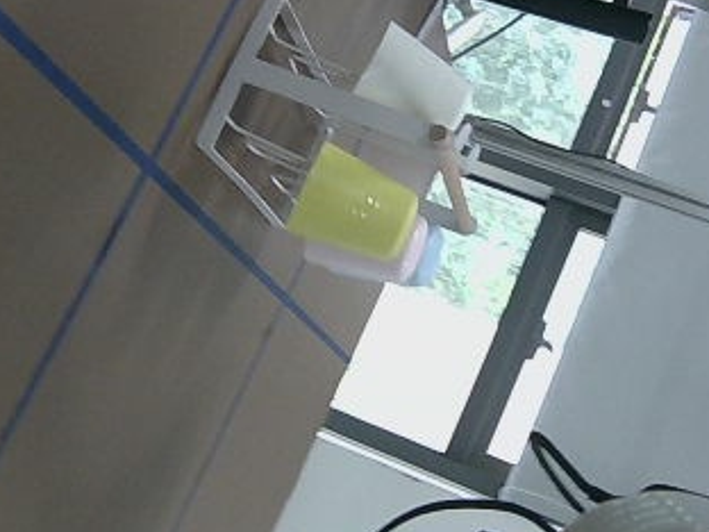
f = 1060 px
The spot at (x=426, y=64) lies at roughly 79 cm from the camera.
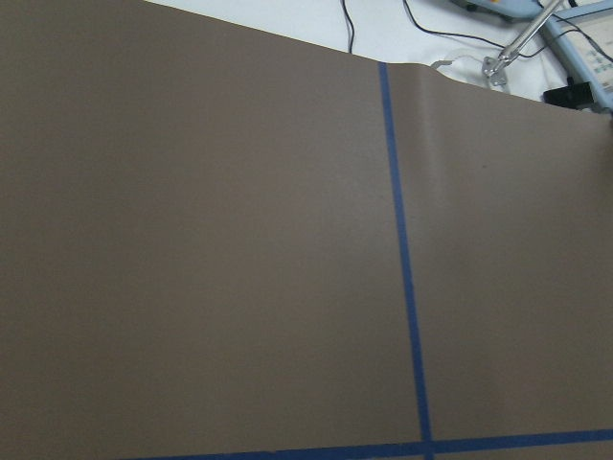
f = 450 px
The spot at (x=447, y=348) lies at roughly 41 cm from the camera.
